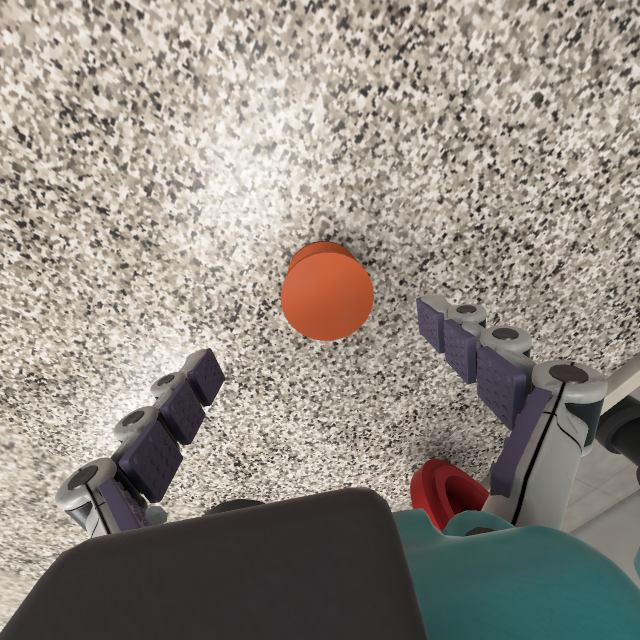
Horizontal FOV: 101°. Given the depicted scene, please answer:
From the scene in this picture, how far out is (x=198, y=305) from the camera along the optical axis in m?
0.254

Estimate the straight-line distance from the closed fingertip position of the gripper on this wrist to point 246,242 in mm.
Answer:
131

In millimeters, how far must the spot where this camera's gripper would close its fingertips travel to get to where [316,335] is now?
53

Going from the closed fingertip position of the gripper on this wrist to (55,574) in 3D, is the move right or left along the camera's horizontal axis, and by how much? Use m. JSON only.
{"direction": "left", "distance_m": 0.019}

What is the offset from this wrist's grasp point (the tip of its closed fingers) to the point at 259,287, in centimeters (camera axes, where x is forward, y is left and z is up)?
(10.0, 5.5, 4.2)

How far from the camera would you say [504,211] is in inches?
9.03

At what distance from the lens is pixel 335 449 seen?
341mm

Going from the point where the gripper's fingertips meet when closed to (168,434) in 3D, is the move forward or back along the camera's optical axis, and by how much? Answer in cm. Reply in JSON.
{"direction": "back", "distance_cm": 4.1}

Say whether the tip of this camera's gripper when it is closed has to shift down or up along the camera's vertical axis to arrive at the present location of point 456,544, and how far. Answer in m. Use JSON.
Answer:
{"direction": "down", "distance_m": 0.019}

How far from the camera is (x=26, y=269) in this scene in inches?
9.22

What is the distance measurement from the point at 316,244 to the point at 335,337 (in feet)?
0.274

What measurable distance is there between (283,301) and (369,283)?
63mm

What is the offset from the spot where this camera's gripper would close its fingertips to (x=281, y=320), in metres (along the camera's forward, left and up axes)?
(0.114, 0.036, 0.011)

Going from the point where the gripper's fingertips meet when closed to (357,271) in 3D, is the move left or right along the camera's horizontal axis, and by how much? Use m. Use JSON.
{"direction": "right", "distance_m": 0.029}

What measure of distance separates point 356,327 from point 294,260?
0.083 metres

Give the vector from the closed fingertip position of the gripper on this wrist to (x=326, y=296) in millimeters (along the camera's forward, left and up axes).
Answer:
(40, -7, 29)

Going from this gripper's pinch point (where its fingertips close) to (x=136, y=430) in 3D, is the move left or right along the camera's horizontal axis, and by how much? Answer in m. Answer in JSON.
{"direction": "left", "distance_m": 0.065}

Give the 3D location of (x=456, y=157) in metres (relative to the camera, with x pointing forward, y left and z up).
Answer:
(0.211, -0.110, 0.131)

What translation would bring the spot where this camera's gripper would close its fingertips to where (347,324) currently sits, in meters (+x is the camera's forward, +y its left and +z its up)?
(0.050, -0.023, 0.008)

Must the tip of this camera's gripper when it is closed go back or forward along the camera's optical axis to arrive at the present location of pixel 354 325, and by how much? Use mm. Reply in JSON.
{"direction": "forward", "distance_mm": 51}
